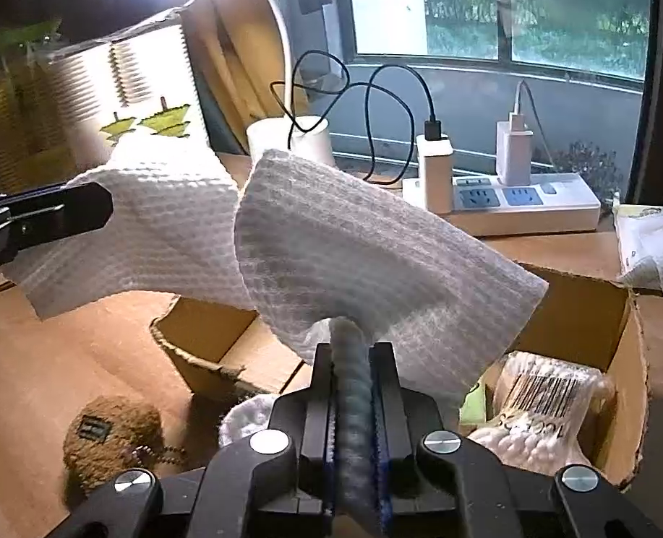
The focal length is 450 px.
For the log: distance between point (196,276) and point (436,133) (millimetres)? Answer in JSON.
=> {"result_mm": 267}
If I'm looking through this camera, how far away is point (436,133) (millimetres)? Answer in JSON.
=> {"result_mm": 364}
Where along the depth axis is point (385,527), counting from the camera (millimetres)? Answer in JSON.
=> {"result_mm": 69}
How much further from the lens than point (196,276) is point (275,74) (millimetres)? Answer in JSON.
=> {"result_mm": 284}
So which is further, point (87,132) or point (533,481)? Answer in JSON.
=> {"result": "point (87,132)"}
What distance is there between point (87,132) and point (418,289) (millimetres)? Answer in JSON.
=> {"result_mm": 375}
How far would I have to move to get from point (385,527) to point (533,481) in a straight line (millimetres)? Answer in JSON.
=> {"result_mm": 29}
